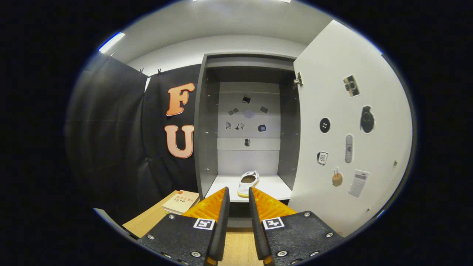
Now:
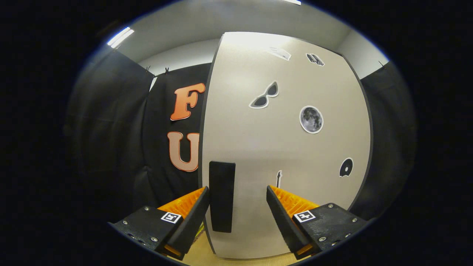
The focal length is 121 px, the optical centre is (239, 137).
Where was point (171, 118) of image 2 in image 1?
[167, 114]
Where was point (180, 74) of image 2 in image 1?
[171, 75]
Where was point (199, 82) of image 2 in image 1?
[189, 82]
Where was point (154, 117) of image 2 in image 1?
[151, 114]
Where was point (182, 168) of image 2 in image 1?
[179, 155]
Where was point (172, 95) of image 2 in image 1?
[166, 94]
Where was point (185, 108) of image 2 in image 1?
[178, 105]
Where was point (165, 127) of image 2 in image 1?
[162, 122]
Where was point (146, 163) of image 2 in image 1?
[148, 154]
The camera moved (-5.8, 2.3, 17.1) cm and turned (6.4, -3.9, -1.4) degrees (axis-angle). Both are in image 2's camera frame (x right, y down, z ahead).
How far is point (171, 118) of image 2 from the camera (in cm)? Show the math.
Same point in image 1: (167, 114)
Lens distortion: too large to triangulate
Depth ≈ 73.7 cm
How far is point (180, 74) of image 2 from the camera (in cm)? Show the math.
Same point in image 1: (171, 75)
Lens distortion: too large to triangulate
Depth ≈ 80.0 cm
